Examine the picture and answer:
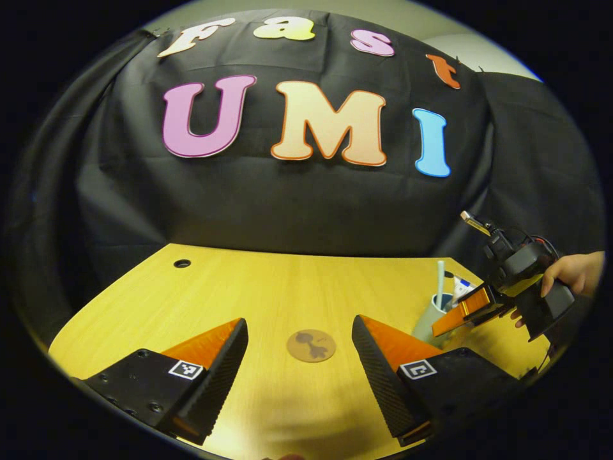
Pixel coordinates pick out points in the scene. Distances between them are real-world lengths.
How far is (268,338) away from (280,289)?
0.534ft

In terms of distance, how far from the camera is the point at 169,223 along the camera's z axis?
547 mm

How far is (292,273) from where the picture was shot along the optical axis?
523 millimetres

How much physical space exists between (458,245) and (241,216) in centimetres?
84.6

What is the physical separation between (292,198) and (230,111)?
0.342 m

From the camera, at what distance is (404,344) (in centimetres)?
9.3

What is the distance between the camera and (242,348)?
115 mm

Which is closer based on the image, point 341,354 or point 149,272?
point 341,354

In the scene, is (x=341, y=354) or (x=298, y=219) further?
(x=298, y=219)

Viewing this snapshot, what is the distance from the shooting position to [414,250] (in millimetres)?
691

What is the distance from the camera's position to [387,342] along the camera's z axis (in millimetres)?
98

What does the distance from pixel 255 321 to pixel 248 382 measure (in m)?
0.143

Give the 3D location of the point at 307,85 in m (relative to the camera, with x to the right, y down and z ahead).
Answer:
(0.005, -0.474, 0.449)

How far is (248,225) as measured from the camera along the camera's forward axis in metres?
0.592

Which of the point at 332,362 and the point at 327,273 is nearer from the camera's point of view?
the point at 332,362

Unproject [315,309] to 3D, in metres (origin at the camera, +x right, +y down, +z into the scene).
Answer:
(0.018, 0.179, 0.378)

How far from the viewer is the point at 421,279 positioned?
0.507m

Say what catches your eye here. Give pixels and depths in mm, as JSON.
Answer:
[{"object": "cup", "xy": [425, 322], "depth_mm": 268}, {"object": "table", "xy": [251, 287], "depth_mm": 435}, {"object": "cork coaster", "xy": [311, 345], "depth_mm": 277}]
